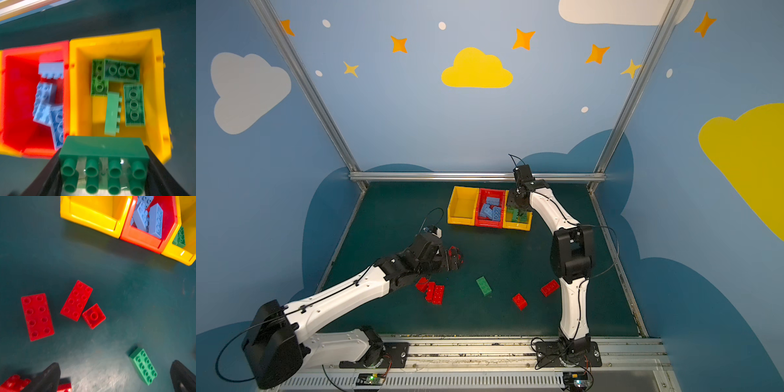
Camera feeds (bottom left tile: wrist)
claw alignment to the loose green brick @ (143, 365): Right 6.4 centimetres / down 12.7 centimetres
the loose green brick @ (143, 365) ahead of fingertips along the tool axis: 8.7 centimetres
